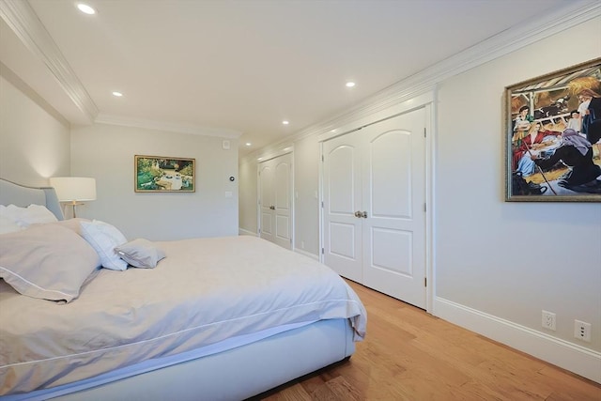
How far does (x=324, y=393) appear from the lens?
4.87ft

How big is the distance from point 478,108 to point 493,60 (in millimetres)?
357

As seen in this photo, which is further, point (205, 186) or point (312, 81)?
point (205, 186)

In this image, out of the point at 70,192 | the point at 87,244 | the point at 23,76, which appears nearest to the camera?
the point at 87,244

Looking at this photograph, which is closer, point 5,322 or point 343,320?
point 5,322

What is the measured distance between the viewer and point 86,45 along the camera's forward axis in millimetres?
2051

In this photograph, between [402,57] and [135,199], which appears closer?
[402,57]

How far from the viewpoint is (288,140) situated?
16.4 ft

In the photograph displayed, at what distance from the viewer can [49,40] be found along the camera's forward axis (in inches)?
76.8

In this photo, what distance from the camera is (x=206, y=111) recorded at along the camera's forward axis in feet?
11.8

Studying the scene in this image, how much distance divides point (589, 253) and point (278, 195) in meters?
4.45

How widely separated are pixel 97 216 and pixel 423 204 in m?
4.30

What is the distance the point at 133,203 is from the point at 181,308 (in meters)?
3.41

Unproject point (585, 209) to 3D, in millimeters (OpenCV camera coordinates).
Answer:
(1762, 58, 1618)

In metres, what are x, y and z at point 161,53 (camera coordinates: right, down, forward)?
(-1.16, -1.22, 2.17)

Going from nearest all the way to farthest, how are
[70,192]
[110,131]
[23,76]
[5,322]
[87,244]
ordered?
[5,322] < [87,244] < [23,76] < [70,192] < [110,131]

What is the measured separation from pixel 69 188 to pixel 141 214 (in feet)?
4.41

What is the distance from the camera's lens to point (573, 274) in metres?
1.68

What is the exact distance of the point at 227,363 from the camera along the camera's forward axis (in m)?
1.30

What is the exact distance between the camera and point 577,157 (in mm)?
1634

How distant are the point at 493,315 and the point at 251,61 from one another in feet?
9.51

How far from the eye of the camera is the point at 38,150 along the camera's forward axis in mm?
2568

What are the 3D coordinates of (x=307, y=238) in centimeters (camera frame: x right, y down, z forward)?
(12, 65, 453)
